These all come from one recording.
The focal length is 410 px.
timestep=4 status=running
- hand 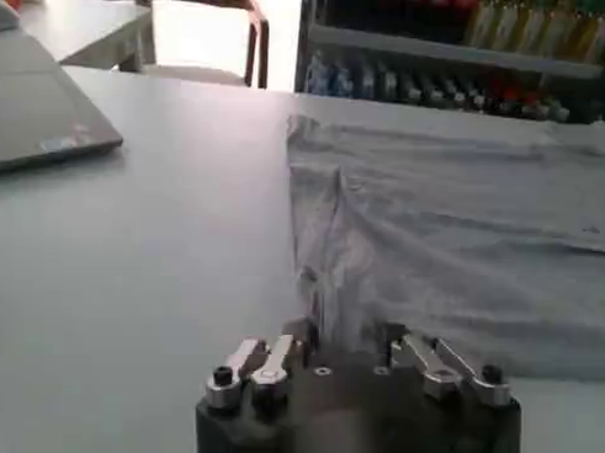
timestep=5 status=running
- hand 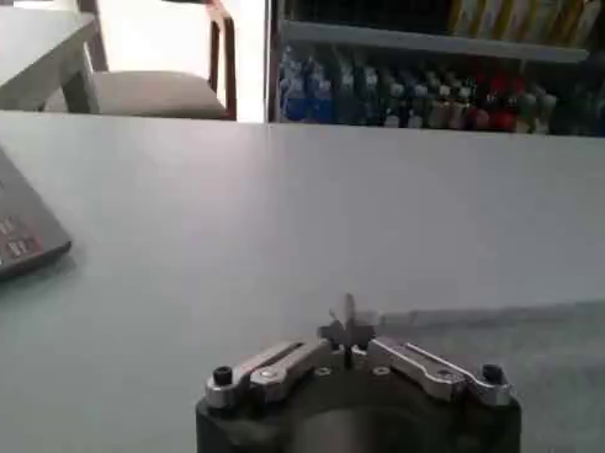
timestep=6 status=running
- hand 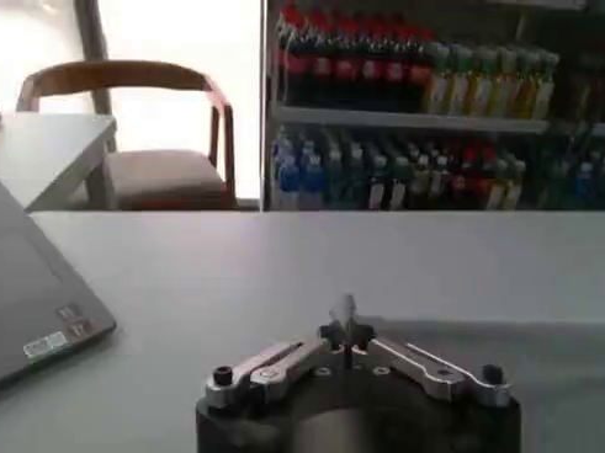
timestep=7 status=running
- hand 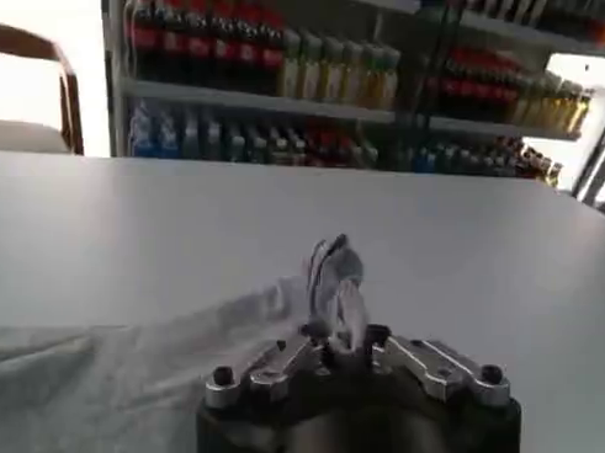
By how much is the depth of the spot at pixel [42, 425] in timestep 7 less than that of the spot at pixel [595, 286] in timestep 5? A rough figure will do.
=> 5 cm
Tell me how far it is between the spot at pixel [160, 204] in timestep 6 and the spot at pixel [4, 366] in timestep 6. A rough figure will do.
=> 97 cm
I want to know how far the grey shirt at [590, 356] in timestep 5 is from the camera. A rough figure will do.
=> 22 cm
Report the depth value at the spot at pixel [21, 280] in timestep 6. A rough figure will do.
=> 36 cm
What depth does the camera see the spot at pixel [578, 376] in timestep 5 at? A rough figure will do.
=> 21 cm
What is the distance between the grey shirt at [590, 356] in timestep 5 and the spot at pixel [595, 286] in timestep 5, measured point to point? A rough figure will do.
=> 7 cm
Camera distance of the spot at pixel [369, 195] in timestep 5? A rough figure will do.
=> 34 cm
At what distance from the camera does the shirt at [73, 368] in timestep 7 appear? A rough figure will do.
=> 25 cm
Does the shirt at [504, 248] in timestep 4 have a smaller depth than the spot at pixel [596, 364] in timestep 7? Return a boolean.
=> True
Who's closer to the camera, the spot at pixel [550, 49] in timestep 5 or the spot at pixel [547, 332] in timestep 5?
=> The spot at pixel [547, 332] in timestep 5
